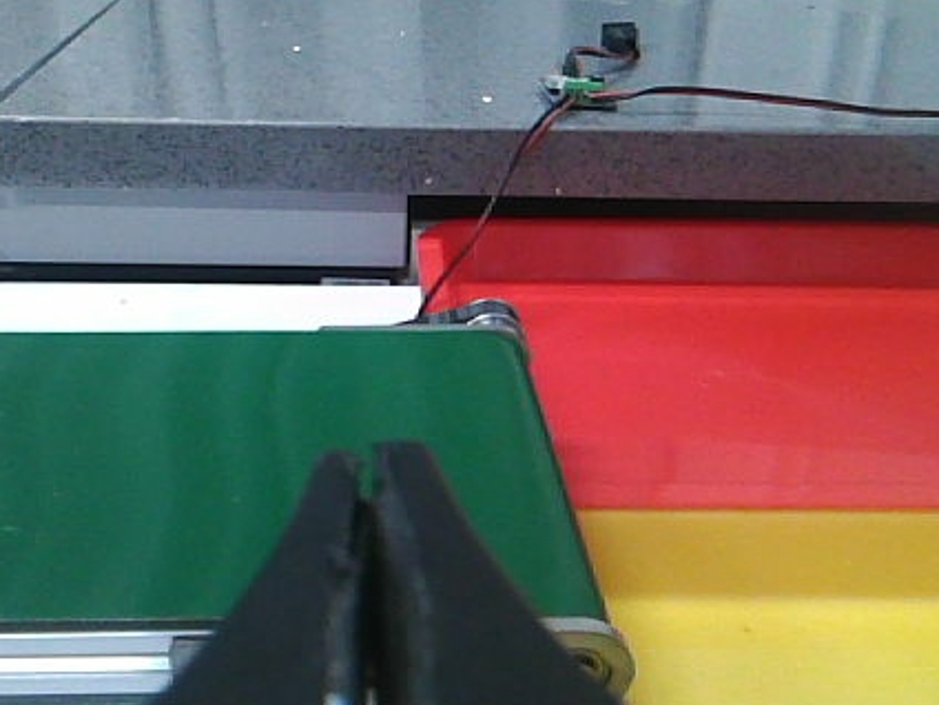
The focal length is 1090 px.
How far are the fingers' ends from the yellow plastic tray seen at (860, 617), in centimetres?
~31.6 centimeters

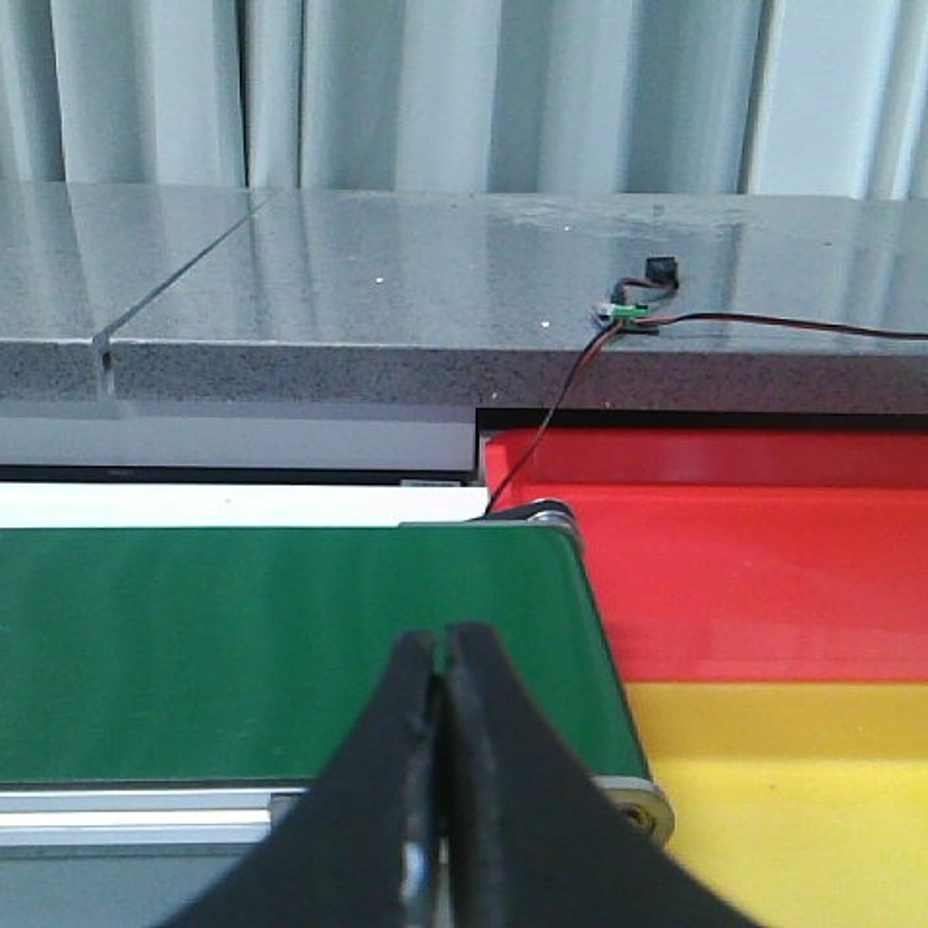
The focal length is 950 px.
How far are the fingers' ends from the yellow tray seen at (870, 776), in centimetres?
~31.5 centimeters

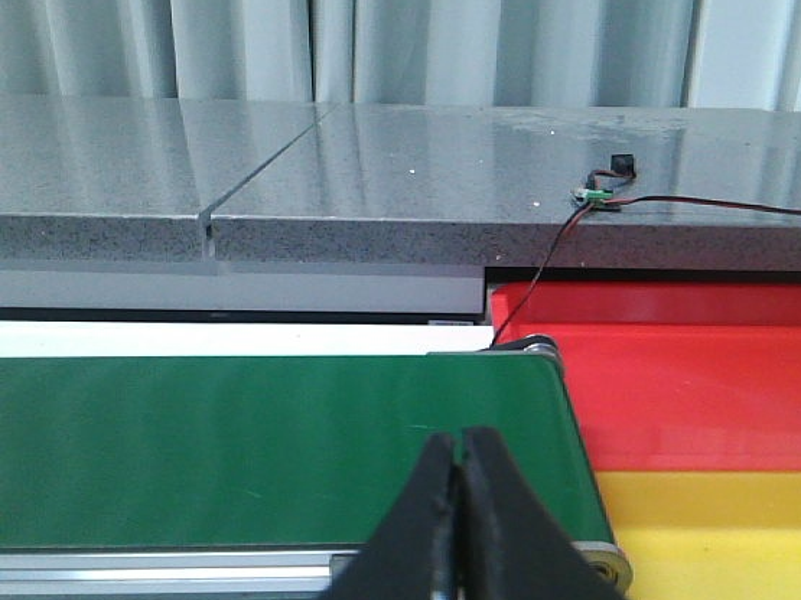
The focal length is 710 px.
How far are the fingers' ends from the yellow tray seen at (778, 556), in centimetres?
~30.7 centimeters

